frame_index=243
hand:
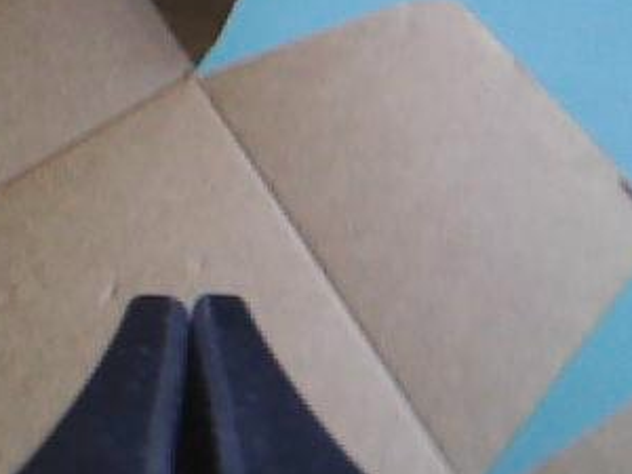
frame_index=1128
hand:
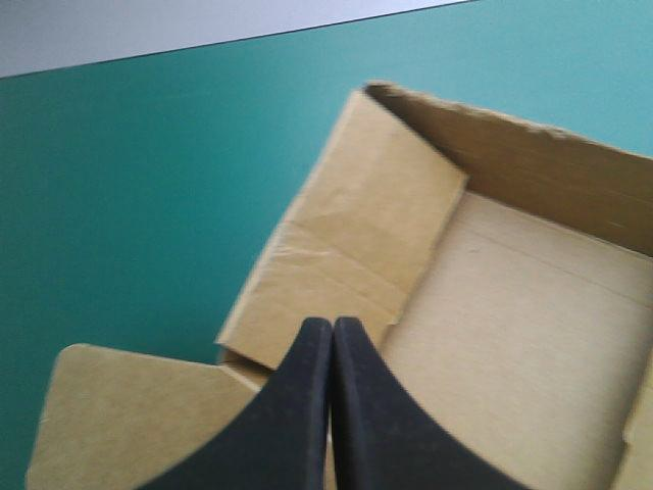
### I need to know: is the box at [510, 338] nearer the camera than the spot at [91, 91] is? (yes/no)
Yes.

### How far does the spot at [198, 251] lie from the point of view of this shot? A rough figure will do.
Approx. 435 mm.

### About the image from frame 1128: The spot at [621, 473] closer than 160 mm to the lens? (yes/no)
No.

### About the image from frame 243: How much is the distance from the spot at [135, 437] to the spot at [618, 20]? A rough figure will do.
Approx. 639 mm.

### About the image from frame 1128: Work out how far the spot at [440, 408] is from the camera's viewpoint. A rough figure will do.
Approx. 347 mm.

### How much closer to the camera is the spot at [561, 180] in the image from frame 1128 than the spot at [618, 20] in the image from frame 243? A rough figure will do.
370 mm.

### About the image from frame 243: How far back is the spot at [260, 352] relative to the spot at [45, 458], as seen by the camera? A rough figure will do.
Approx. 21 mm.

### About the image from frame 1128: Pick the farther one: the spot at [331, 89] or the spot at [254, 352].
The spot at [331, 89].

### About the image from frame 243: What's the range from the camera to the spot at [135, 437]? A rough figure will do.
Approx. 88 mm.

